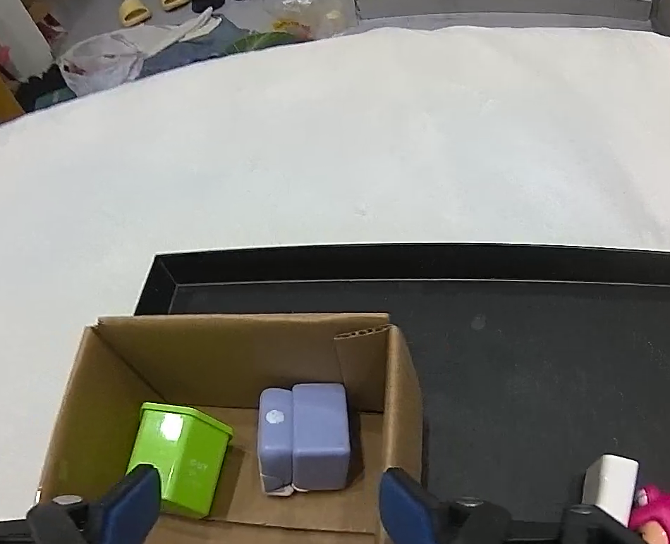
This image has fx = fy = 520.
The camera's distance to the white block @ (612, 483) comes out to 21.5 cm.
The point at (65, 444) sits 20.8 cm from the camera.
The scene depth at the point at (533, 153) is 38.7 cm.
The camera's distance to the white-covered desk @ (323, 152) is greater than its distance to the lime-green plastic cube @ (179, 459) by 18.9 cm.
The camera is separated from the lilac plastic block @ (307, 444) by 23.1 cm.
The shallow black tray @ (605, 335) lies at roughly 29.3 cm from the camera.
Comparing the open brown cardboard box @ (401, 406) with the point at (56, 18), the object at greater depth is the point at (56, 18).
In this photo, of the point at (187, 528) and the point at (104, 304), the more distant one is the point at (104, 304).
